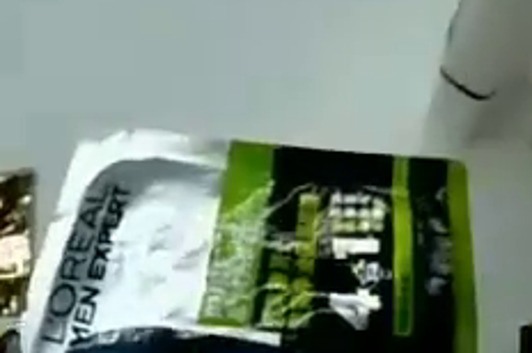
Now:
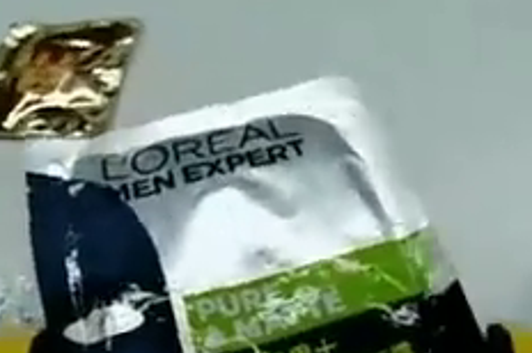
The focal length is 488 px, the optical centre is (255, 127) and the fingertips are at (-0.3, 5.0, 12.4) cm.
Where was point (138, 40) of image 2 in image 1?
[34, 191]
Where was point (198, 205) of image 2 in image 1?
[125, 281]
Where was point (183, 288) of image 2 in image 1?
[190, 320]
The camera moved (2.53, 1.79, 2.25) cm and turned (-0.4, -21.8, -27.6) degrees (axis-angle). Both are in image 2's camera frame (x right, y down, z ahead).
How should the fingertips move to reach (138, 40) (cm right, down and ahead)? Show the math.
Same point in image 1: (34, 191)
Lens distortion: too large to triangulate
Estimated depth ~ 19.6 cm
Right of the camera ~ -4.9 cm
Down from the camera ~ -3.6 cm
From the fingertips = (right, down, depth) - fingertips = (-4.9, -3.6, 19.6) - (-0.3, 5.0, 12.4) = (-4.6, -8.6, 7.2) cm
Is that point where the fingertips would close? no
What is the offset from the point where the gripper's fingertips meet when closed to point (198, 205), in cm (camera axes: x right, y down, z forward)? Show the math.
Same point in image 1: (125, 281)
Lens distortion: too large to triangulate
Estimated depth ~ 14.6 cm
Right of the camera = (x - centre x) * depth / focal length = (198 - 255) * 14.6 / 488 = -1.7 cm
Down from the camera = (y - centre y) * depth / focal length = (205 - 127) * 14.6 / 488 = 2.3 cm
From the fingertips = (right, down, depth) - fingertips = (-1.7, 2.3, 14.6) - (-0.3, 5.0, 12.4) = (-1.4, -2.7, 2.2) cm
Is that point where the fingertips would close? no
